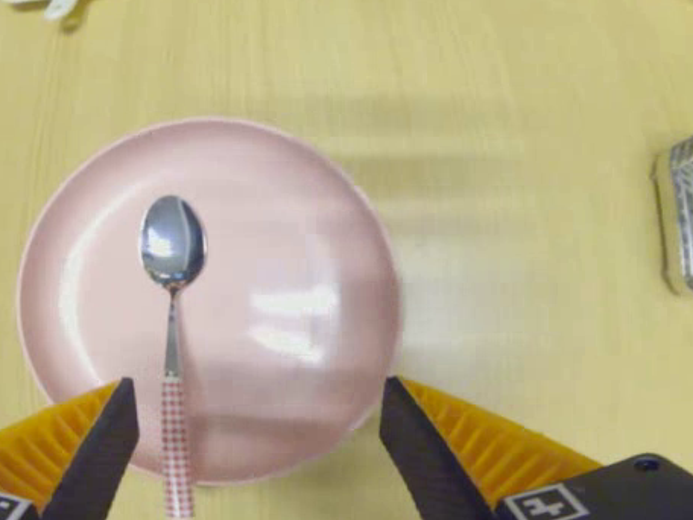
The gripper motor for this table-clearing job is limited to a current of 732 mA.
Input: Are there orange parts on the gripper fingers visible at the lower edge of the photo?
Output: Yes, the gripper fingers have orange parts.
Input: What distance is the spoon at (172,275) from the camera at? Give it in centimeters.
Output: About 24.9 centimeters.
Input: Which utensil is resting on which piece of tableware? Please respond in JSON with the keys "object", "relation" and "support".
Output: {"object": "spoon", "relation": "on", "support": "plate"}
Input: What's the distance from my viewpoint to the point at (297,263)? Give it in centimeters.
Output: About 25.5 centimeters.
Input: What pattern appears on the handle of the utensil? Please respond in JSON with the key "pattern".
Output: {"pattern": "checked"}
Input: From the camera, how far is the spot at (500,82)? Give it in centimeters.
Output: About 27.6 centimeters.
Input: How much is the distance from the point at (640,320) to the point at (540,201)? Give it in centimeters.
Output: About 10.9 centimeters.
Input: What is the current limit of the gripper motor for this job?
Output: The current limit of the gripper motor is 732 mA.
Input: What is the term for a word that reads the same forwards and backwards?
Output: A palindrome
